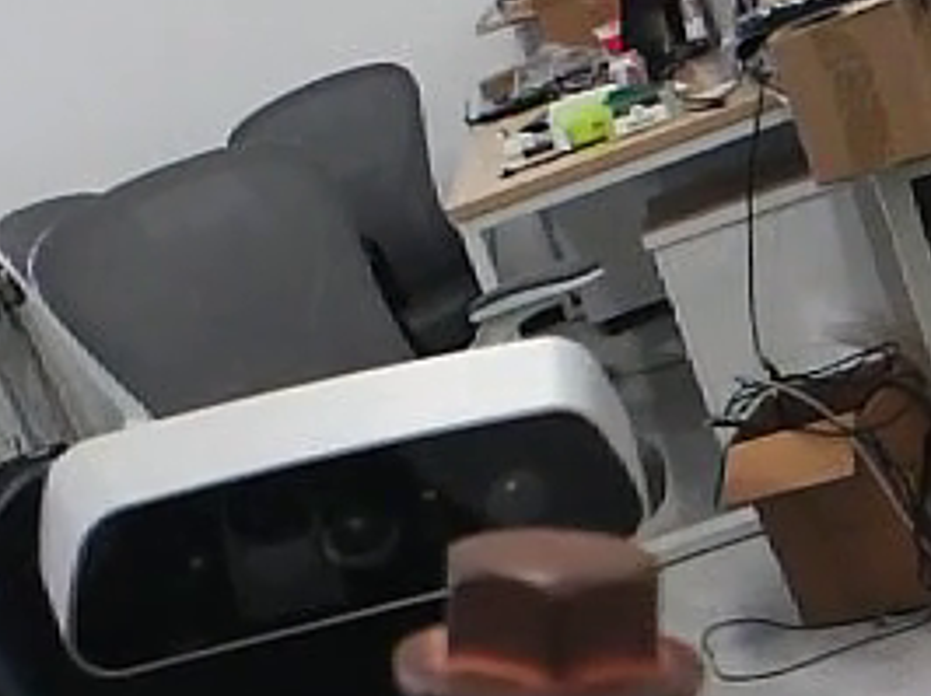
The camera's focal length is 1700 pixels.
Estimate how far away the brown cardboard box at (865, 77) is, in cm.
205.9
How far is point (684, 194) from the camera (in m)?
2.839
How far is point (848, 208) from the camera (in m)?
2.669
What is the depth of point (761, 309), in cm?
274.3
